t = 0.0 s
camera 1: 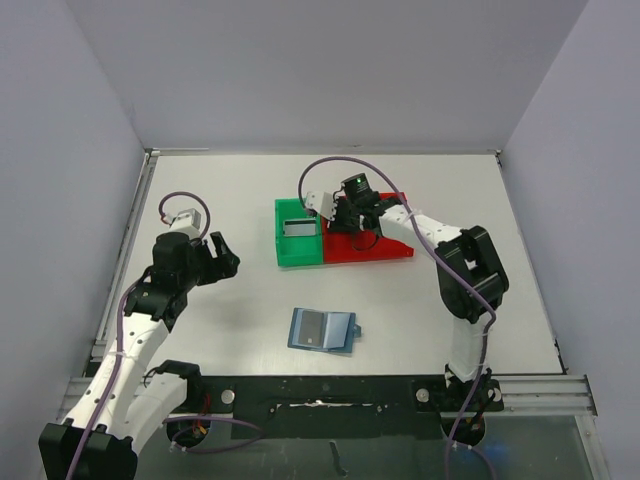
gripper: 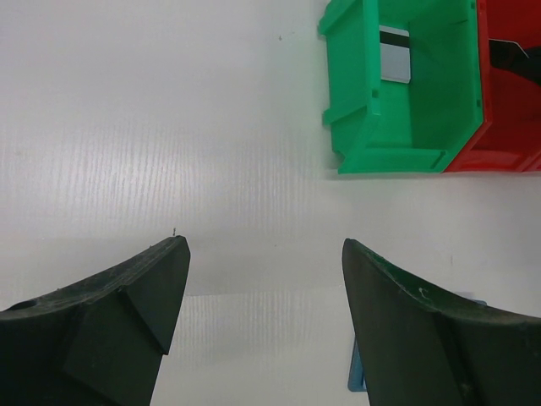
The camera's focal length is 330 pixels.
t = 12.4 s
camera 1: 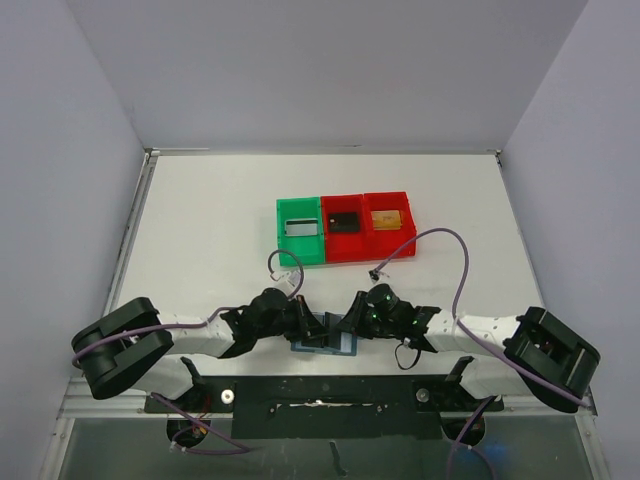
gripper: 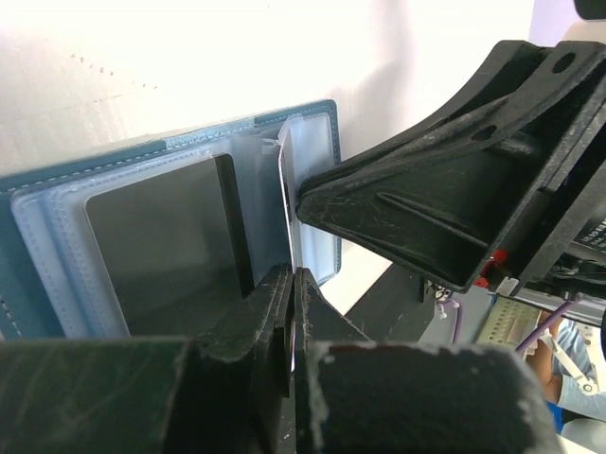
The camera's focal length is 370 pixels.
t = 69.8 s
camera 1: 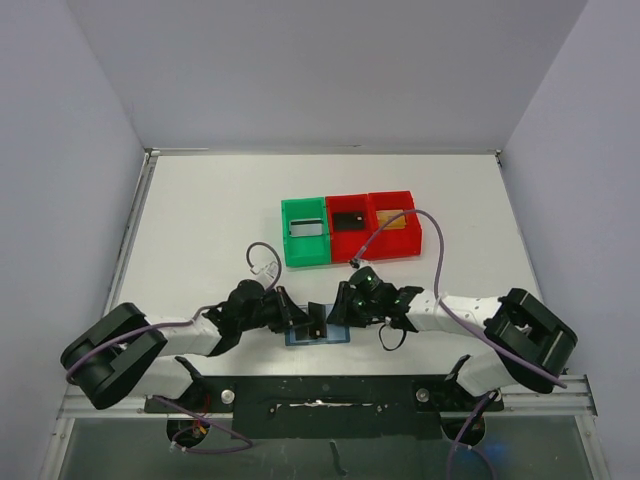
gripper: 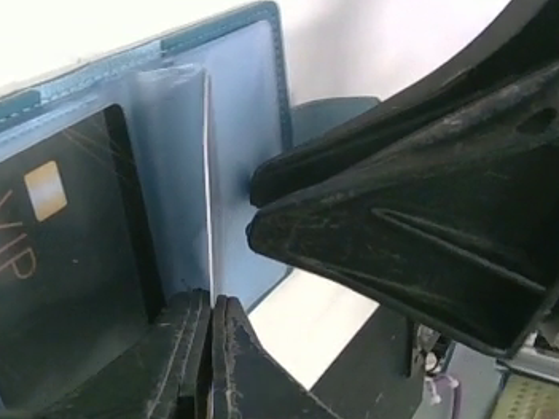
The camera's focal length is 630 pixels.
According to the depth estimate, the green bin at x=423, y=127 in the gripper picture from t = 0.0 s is 0.345 metres from the camera.
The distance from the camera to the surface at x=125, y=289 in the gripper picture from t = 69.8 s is 0.161 metres.
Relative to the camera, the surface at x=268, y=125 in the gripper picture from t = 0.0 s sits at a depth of 0.307 metres.
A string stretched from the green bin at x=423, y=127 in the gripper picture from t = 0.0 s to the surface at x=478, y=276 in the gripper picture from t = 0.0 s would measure 0.196 metres.
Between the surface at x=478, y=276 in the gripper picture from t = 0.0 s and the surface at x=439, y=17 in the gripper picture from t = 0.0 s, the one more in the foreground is the surface at x=439, y=17 in the gripper picture from t = 0.0 s.
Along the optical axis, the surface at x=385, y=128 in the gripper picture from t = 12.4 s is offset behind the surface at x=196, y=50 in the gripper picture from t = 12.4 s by 0.117 metres.
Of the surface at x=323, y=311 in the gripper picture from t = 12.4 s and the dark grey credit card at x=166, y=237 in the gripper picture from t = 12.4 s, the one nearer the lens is the surface at x=323, y=311 in the gripper picture from t = 12.4 s.
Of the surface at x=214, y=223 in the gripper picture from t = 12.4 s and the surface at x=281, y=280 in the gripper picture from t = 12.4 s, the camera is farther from the surface at x=214, y=223 in the gripper picture from t = 12.4 s.
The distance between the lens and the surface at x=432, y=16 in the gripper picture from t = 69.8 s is 0.346 metres.
